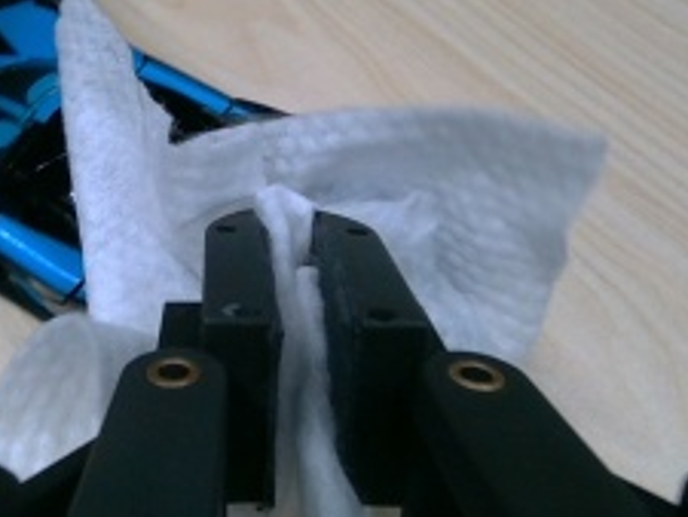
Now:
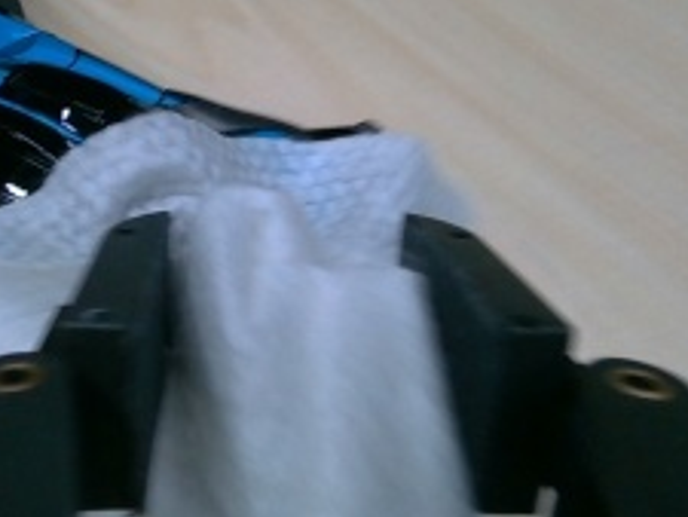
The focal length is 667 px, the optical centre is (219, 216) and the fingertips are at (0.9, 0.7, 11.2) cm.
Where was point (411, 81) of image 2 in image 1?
[464, 88]
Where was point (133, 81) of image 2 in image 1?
[201, 89]
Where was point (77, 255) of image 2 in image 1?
[173, 255]
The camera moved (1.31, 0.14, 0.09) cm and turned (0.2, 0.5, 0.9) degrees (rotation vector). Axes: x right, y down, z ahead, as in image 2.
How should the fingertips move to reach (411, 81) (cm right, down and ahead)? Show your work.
Match in image 1: (464, 88)
Lens distortion: small
With the camera's turn undone = (464, 88) rotated by (-0.2, -0.5, -0.9) degrees = (455, 87)
Disparity in x = 455 - 411 = 44 px
Pixels from centre = 455 - 219 = 236 px
Depth = (focal length * move right - pixels from centre * move ahead) / disparity = (667 * 1.31 - 236 * 0.09) / 44 = (873.77 - 21.24) / 44 = 852.53 / 44 = 19.4 cm
Right of the camera = (x - centre x) * depth / focal length = (411 - 219) * 19.4 / 667 = 5.6 cm
Down from the camera = (y - centre y) * depth / focal length = (81 - 216) * 19.4 / 667 = -3.9 cm
Offset = (right, down, depth) - fingertips = (5.6, -3.9, 19.4) - (0.9, 0.7, 11.2) = (4.7, -4.6, 8.2) cm
Between the fingers? no
